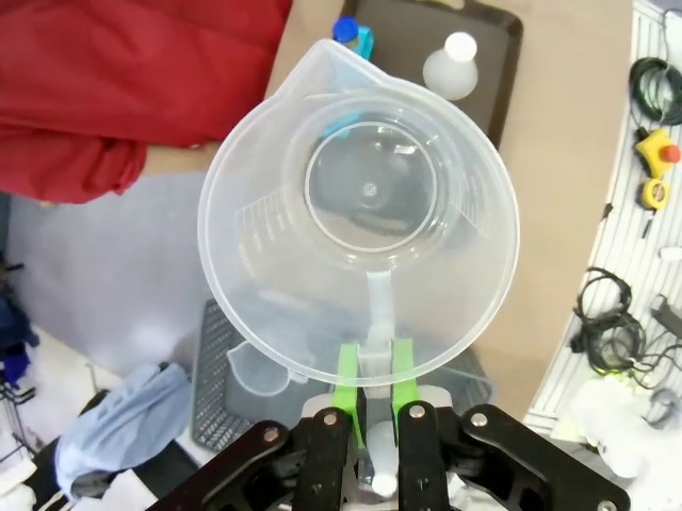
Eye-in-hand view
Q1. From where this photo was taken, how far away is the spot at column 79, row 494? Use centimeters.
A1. 110.0 centimeters

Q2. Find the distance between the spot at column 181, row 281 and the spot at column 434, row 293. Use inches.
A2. 69.9 inches

